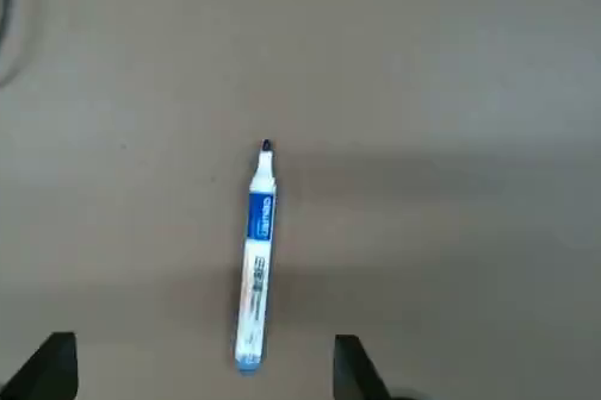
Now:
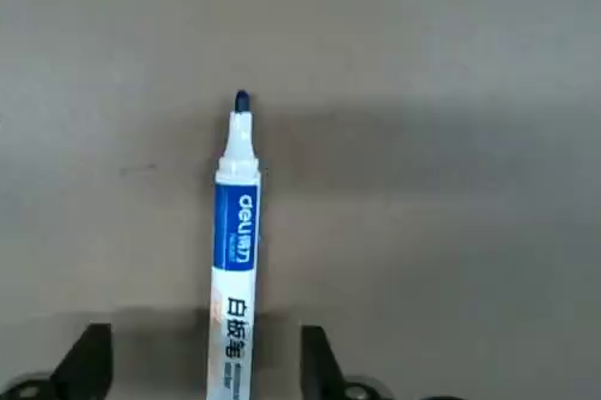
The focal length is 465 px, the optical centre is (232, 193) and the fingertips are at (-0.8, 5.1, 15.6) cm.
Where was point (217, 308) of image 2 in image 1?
[247, 263]
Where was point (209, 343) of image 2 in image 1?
[240, 284]
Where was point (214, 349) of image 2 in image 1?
[243, 287]
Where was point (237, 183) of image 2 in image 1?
[262, 192]
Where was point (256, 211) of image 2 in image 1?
[273, 206]
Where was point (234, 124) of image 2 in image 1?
[261, 158]
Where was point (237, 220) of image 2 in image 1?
[261, 212]
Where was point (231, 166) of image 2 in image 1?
[258, 182]
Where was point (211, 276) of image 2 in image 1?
[245, 245]
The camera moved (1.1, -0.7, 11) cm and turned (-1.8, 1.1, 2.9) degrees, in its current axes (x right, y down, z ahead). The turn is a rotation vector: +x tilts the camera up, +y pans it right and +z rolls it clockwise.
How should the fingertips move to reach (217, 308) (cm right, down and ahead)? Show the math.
Same point in image 1: (247, 263)
Lens distortion: small
Corrected for the turn = (247, 263) rotated by (1.8, -1.1, -2.9) degrees = (241, 247)
Parallax in y = 247 - 308 = -61 px
Pixels from centre = 247 - 193 = 54 px
Depth = (focal length * move down - pixels from centre * move ahead) / parallax = (465 * (-0.7) - 54 * 11) / (-61) = (-325.5 - 594) / (-61) = -919.5 / (-61) = 15.1 cm
Right of the camera = (x - centre x) * depth / focal length = (217 - 232) * 15.1 / 465 = -0.5 cm
Down from the camera = (y - centre y) * depth / focal length = (308 - 193) * 15.1 / 465 = 3.7 cm
From the fingertips = (right, down, depth) - fingertips = (-0.5, 3.7, 15.1) - (-0.8, 5.1, 15.6) = (0.3, -1.4, -0.5) cm
Is that point where the fingertips would close? maybe
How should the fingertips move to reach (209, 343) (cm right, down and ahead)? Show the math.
Same point in image 1: (240, 284)
Lens distortion: small
Corrected for the turn = (240, 284) rotated by (1.8, -1.1, -2.9) degrees = (235, 269)
Parallax in y = 269 - 343 = -74 px
Pixels from centre = 269 - 193 = 76 px
Depth = (focal length * move down - pixels from centre * move ahead) / parallax = (465 * (-0.7) - 76 * 11) / (-74) = (-325.5 - 836) / (-74) = -1161.5 / (-74) = 15.7 cm
Right of the camera = (x - centre x) * depth / focal length = (209 - 232) * 15.7 / 465 = -0.8 cm
Down from the camera = (y - centre y) * depth / focal length = (343 - 193) * 15.7 / 465 = 5.1 cm
From the fingertips = (right, down, depth) - fingertips = (-0.8, 5.1, 15.7) - (-0.8, 5.1, 15.6) = (0.0, 0.0, 0.1) cm
Is that point where the fingertips would close? yes
